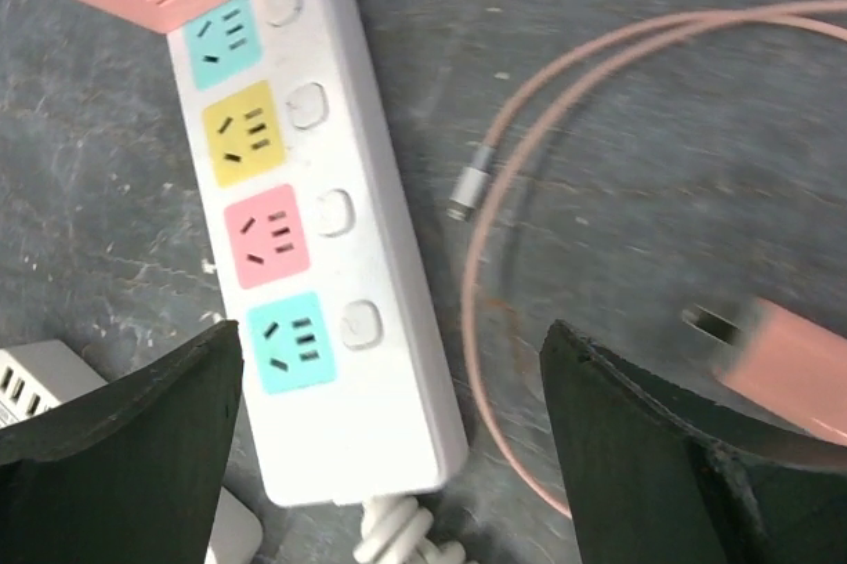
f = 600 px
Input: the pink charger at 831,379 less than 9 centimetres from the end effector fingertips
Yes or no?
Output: No
